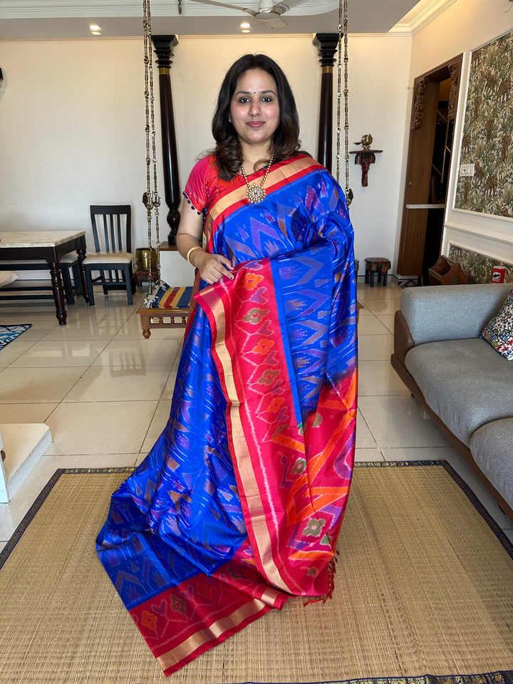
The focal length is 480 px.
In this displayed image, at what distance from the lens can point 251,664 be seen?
126cm

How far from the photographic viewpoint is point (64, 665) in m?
1.26

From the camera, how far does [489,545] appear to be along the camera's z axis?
166 cm

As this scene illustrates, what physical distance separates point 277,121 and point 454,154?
10.4ft

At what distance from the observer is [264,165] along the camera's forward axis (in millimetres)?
1432

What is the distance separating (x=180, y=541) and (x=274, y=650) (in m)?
0.46

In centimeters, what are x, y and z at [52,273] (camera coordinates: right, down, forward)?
(-178, -60, 420)

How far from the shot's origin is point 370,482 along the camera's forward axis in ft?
6.59

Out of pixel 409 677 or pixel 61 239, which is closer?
pixel 409 677

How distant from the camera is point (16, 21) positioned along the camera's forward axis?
167 inches

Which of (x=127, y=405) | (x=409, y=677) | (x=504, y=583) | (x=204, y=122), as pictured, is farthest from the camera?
(x=204, y=122)

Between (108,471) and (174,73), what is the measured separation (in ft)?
14.4

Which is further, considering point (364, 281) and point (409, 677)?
point (364, 281)

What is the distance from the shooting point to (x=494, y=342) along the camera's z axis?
232 cm

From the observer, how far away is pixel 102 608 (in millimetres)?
1429

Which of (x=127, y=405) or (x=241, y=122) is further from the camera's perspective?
(x=127, y=405)

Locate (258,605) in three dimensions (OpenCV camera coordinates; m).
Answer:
(0.01, 0.77, 1.41)

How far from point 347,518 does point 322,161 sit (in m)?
3.82

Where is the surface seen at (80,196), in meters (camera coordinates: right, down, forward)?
(-1.94, -1.61, 5.30)

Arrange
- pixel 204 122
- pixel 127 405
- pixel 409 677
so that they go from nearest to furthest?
pixel 409 677 → pixel 127 405 → pixel 204 122

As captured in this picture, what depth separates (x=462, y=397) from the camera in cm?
191

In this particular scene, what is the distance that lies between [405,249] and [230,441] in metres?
4.49

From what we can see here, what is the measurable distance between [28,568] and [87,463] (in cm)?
62
